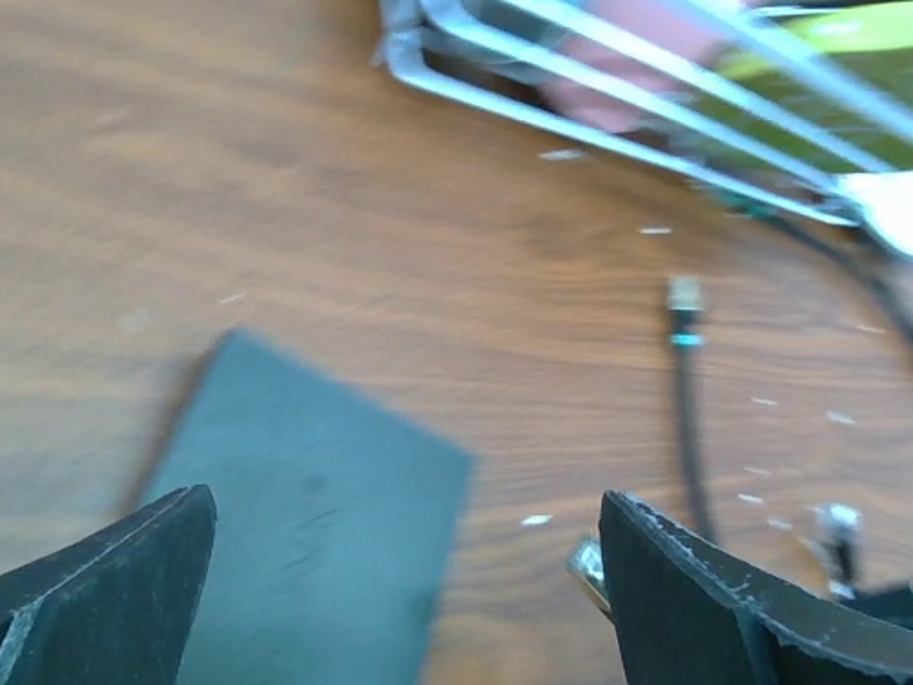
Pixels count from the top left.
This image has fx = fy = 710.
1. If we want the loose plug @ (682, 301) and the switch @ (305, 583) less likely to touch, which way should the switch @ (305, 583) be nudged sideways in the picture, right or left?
Left.
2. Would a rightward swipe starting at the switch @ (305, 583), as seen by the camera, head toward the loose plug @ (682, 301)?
Yes.
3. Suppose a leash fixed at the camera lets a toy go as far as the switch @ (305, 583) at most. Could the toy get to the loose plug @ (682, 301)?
No.
